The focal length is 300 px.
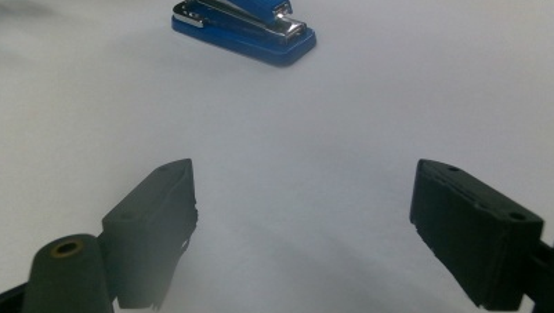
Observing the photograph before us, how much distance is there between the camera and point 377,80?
210 millimetres

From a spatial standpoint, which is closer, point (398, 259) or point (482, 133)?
point (398, 259)

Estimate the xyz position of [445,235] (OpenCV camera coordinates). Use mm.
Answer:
(45, 21, 80)

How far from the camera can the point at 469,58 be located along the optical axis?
0.22 meters

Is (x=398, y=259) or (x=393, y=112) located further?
(x=393, y=112)

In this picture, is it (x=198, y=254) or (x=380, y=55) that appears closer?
(x=198, y=254)

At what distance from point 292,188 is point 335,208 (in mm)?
24

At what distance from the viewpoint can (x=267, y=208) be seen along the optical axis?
0.15 meters

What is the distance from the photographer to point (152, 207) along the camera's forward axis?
2.72 inches

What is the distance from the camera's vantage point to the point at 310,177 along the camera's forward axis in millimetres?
160

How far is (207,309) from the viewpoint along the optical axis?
0.12m

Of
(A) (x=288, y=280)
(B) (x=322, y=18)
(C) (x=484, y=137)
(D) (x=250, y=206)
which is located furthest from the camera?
(B) (x=322, y=18)

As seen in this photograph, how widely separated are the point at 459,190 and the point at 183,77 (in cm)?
20.1

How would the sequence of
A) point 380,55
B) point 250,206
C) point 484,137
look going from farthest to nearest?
point 380,55 > point 484,137 > point 250,206

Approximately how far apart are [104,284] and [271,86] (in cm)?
17.9

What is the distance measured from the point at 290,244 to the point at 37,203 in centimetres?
13.6

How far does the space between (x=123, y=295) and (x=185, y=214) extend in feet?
0.09

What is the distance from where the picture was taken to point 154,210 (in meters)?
0.07

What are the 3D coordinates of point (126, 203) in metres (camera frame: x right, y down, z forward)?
(-0.036, 0.011, 0.071)

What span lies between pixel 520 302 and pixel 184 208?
8.5cm

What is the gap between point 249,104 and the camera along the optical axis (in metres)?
0.20

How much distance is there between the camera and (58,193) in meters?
0.16

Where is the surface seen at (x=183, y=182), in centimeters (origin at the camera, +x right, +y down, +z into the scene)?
(-2.6, 0.7, 8.5)
